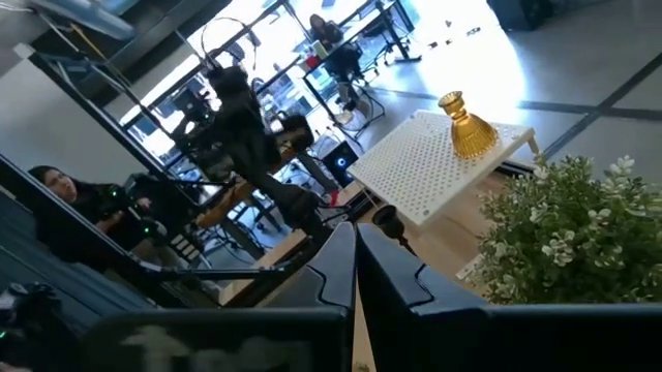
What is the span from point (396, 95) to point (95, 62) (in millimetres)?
3321

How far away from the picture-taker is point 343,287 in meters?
0.065

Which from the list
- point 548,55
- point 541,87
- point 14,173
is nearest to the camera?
point 14,173

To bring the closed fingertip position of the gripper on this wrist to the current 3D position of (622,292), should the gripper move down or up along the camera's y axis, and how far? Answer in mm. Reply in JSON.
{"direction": "down", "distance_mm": 60}

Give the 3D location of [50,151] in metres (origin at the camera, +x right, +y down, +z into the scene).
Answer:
(-1.929, -0.230, 2.303)

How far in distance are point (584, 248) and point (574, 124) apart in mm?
2030

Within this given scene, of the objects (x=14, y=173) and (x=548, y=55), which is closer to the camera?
(x=14, y=173)

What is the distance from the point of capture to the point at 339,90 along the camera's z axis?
3.824 metres

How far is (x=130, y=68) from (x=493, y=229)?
4321 millimetres

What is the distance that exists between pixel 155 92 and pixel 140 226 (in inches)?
99.95

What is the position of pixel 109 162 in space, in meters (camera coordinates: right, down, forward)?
(-1.595, -0.159, 2.421)

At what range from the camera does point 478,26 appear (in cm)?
390.1

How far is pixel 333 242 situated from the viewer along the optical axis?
0.294ft

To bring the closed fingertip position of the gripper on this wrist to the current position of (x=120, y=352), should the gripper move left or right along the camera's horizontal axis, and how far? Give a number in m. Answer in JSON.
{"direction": "left", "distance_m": 0.032}

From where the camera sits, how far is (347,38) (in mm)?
3824

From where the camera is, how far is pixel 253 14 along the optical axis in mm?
3892

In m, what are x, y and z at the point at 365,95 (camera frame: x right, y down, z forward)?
(0.417, -1.024, 3.872)

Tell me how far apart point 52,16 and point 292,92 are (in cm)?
225.4

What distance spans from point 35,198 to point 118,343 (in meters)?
0.817

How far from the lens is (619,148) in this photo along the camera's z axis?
1.561 metres

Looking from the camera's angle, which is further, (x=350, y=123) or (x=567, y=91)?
(x=350, y=123)

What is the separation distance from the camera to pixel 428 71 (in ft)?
12.664

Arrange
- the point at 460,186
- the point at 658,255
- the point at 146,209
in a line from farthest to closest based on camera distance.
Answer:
the point at 146,209, the point at 460,186, the point at 658,255

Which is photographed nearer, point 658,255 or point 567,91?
point 658,255

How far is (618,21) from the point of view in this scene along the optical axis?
7.640 feet

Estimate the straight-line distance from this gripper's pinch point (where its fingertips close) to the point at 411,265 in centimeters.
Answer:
3.5

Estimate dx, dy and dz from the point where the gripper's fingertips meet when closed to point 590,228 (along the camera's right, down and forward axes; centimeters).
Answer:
(18.3, 1.4, 13.8)
